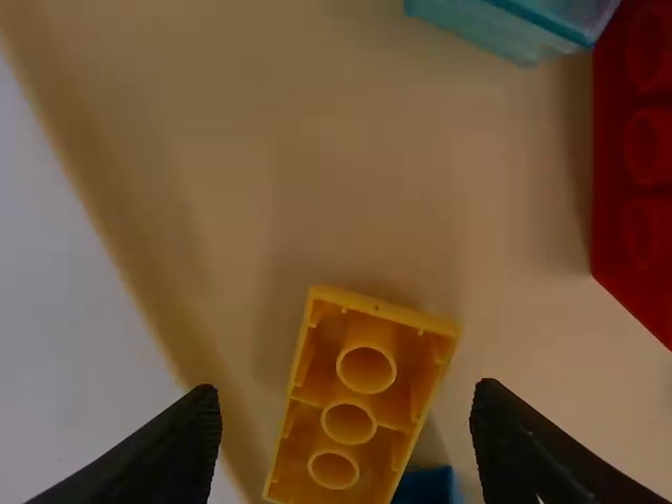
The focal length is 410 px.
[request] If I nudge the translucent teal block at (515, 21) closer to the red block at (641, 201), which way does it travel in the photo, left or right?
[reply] Right
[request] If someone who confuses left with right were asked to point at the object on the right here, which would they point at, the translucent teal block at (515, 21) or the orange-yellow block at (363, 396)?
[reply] The orange-yellow block
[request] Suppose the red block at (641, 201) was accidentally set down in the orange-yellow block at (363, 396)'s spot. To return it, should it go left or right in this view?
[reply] Right
